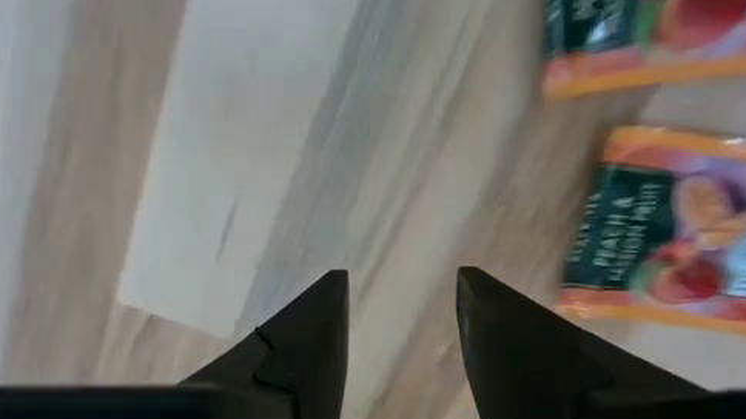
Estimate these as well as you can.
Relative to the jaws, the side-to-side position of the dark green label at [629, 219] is 0.07 m to the right.
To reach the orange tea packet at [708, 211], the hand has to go right.
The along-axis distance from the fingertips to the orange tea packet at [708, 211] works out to 0.05 m.
